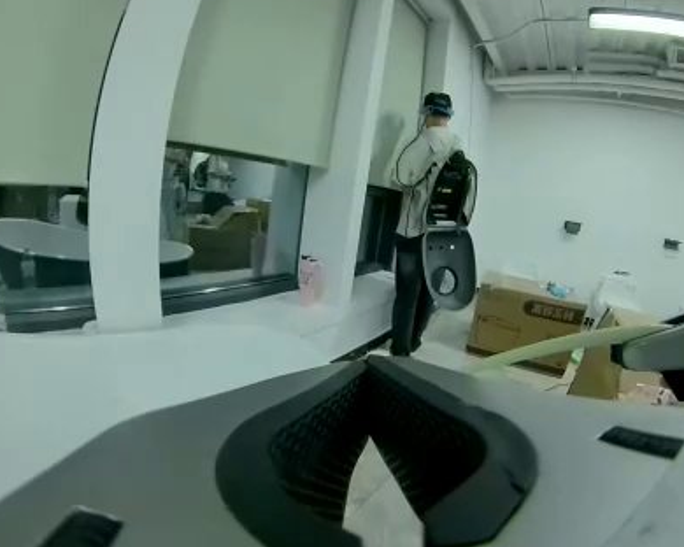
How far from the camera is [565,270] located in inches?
93.42

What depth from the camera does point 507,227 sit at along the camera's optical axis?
2691 millimetres

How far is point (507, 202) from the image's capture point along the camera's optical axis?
2.637 metres

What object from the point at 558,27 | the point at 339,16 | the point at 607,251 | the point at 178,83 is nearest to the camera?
the point at 178,83

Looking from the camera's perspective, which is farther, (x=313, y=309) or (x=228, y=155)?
(x=313, y=309)

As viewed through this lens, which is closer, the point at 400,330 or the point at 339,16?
the point at 339,16

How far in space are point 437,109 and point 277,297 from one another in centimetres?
136.2

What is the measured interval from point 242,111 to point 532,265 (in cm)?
312.0

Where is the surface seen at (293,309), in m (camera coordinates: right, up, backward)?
(-0.236, -0.178, -1.315)

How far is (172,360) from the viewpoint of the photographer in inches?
30.10

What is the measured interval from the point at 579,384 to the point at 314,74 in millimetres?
2010

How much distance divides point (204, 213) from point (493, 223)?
2938 millimetres

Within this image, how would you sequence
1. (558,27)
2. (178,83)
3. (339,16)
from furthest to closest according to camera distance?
(558,27)
(339,16)
(178,83)

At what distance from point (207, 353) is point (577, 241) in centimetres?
335.2

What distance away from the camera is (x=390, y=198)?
201.9 cm

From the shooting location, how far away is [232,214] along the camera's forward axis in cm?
122.6

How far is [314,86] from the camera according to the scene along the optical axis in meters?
1.060

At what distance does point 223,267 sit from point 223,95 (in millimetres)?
785

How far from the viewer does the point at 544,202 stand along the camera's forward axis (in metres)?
2.390

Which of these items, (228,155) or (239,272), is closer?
(228,155)

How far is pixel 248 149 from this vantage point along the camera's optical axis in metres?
0.955

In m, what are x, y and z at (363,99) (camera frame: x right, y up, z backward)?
(0.091, 0.834, -1.096)

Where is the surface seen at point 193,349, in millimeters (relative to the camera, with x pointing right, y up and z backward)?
(-474, -254, -814)
